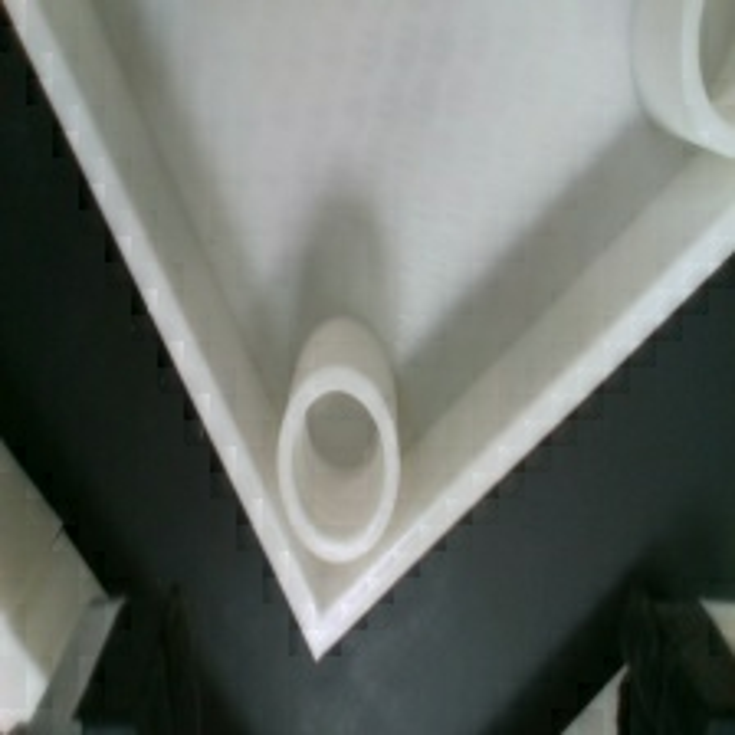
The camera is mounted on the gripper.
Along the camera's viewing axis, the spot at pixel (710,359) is 0.159 m out.
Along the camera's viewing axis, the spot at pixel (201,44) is 0.141 m out.
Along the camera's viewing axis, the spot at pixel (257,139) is 0.146 m out.
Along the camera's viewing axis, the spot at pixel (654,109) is 0.139 m out.
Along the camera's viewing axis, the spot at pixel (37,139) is 0.146 m out.
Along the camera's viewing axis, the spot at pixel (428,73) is 0.142 m out.
